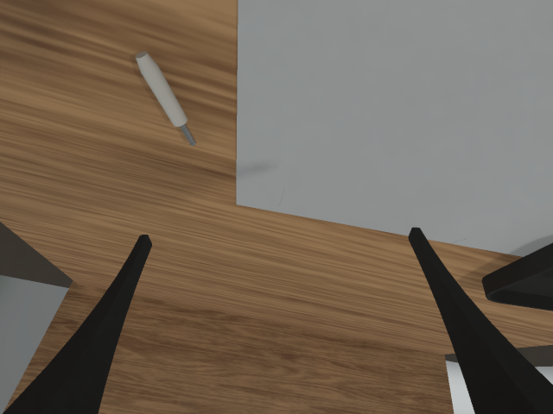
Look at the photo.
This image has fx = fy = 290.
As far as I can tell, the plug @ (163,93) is 14.4 centimeters from the camera.
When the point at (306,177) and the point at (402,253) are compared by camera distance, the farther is the point at (402,253).
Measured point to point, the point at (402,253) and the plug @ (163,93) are 24.1 centimeters apart.
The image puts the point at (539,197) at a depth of 18.1 centimeters.
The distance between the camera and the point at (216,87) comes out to 14.7 centimeters.
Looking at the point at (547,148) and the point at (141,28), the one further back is the point at (547,148).
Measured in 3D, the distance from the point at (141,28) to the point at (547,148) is 20.8 centimeters.
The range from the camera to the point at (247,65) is 13.3 centimeters.
